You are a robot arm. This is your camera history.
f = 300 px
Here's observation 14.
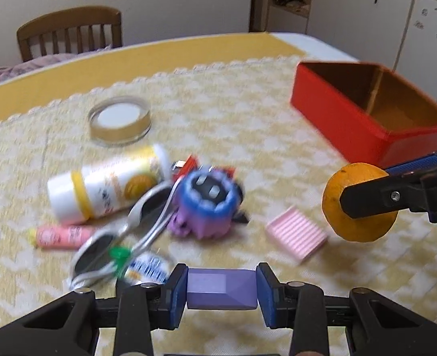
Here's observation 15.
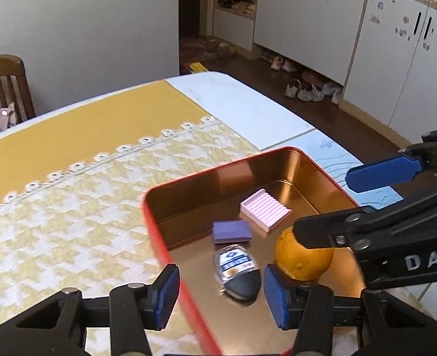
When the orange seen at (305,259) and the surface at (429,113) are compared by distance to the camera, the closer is the orange seen at (305,259).
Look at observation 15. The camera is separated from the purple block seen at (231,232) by 29.0 centimetres.
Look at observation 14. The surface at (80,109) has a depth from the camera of 39.1 centimetres.
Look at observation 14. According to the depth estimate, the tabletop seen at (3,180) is 28.3 centimetres from the camera.
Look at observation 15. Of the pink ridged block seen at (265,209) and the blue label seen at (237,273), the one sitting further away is the pink ridged block.
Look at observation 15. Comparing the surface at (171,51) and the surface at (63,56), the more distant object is the surface at (171,51).
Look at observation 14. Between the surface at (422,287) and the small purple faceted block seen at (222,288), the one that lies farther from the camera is the surface at (422,287).
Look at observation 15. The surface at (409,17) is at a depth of 133.2 centimetres.
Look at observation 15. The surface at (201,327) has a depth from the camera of 18.2 centimetres.
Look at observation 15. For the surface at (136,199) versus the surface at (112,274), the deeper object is the surface at (136,199).
